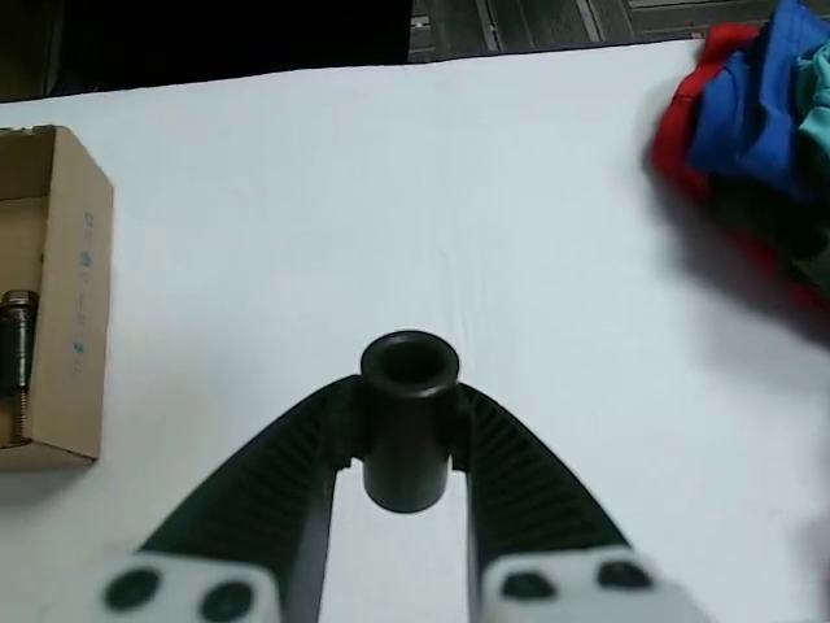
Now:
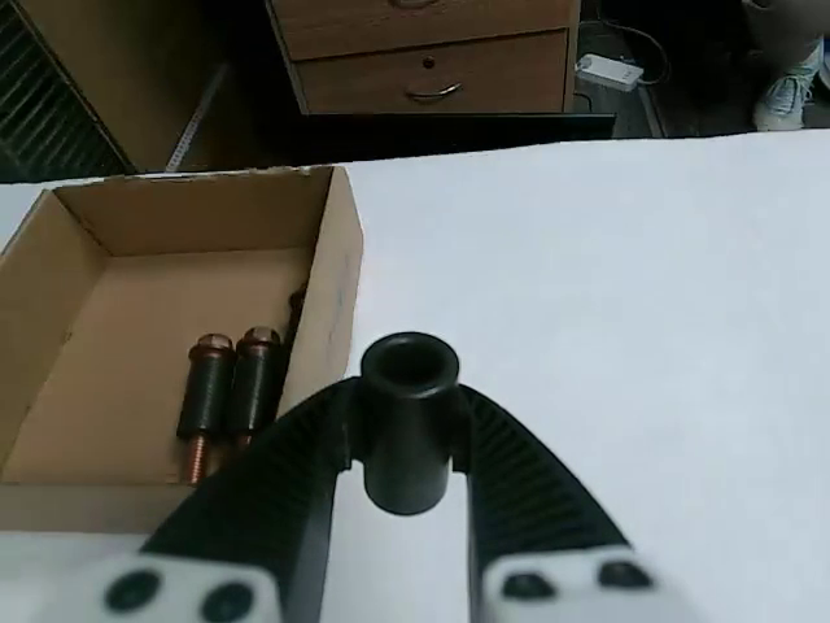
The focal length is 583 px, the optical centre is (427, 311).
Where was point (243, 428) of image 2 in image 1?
[17, 386]
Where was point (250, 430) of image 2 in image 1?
[23, 387]
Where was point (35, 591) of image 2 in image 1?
out of view
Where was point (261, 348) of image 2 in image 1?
[21, 310]
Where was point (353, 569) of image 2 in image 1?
[130, 484]
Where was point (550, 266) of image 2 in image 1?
[291, 203]
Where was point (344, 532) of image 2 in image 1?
[120, 458]
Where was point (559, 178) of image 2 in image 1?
[300, 110]
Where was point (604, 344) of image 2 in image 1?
[334, 274]
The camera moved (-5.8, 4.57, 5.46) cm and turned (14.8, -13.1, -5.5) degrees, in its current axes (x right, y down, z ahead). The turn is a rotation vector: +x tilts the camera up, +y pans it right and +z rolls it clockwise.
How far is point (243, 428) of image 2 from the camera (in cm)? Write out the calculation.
Match in image 1: (17, 386)
Lens distortion: small
With the camera's turn undone = (17, 386) rotated by (-14.8, 13.1, 5.5) degrees = (164, 496)
Parallax in x = 164 - 243 = -79 px
Pixels from centre = 164 - 427 = -263 px
Depth = (focal length * move right - pixels from centre * move ahead) / parallax = (583 * (-5.8) - (-263) * 5.46) / (-79) = (-3381.4 - (-1435.98)) / (-79) = -1945.42 / (-79) = 24.6 cm
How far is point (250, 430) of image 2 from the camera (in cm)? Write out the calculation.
Match in image 1: (23, 387)
Lens distortion: small
With the camera's turn undone = (23, 387) rotated by (-14.8, 13.1, 5.5) degrees = (168, 498)
Parallax in x = 168 - 250 = -82 px
Pixels from centre = 168 - 427 = -259 px
Depth = (focal length * move right - pixels from centre * move ahead) / parallax = (583 * (-5.8) - (-259) * 5.46) / (-82) = (-3381.4 - (-1414.14)) / (-82) = -1967.26 / (-82) = 24.0 cm
